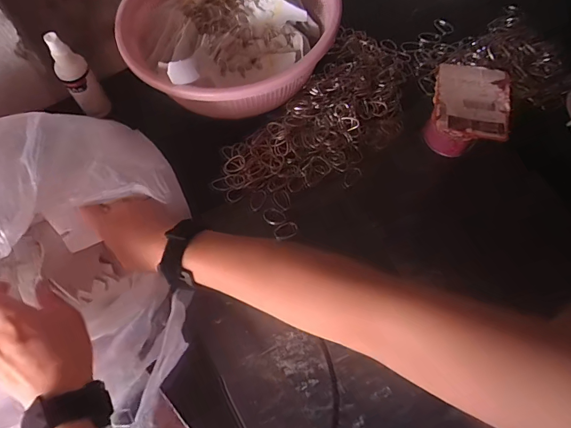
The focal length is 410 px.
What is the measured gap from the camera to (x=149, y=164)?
420 mm

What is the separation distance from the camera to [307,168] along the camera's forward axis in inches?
20.16

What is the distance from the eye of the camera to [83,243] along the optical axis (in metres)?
0.434

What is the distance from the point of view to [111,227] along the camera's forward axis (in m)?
0.390

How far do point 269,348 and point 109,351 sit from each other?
0.527 ft

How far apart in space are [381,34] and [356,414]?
2.430 feet

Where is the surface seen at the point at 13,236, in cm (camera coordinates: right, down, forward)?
(-23.2, 1.9, 34.0)

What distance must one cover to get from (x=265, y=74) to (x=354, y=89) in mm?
122

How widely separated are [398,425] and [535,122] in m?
0.443

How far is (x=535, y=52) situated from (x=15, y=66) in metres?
0.683

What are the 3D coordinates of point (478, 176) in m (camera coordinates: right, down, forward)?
(0.336, -0.067, 0.714)

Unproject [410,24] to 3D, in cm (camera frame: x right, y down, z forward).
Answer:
(23.8, -36.2, 75.9)

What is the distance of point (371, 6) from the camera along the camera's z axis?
0.853m

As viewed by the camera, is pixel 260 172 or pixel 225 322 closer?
pixel 225 322

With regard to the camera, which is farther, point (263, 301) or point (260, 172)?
point (260, 172)

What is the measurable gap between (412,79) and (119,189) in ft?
1.399

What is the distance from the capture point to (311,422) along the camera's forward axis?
41.0 cm

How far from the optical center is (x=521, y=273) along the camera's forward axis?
0.808 metres

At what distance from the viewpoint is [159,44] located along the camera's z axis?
1.762 ft

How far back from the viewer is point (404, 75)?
1.879 ft

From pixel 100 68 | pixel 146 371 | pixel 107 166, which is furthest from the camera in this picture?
pixel 100 68

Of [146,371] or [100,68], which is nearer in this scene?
[146,371]

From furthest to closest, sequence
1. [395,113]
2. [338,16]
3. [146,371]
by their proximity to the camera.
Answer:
1. [395,113]
2. [338,16]
3. [146,371]
